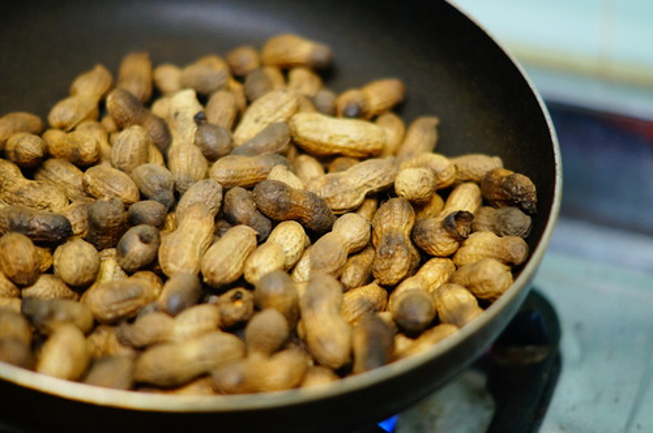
**Question:** Figure out the depth difference between the spot at (71,192) and the closer light tan peanut seen at (187,359)
Tell me briefly.
**Answer:** by 7.5 centimeters

**Question:** Checking: how far is the spot at (312,249) from my camera right now? Answer in a sentence.
**Answer:** The camera is 39.1 centimeters from the spot at (312,249).

**Question:** Say the depth of the spot at (180,328). Tell me briefly.
**Answer:** Around 35.0 centimeters.

**Question:** Depth to the spot at (71,287), please. Tell me briefly.
**Answer:** Somewhere near 37.6 centimeters.

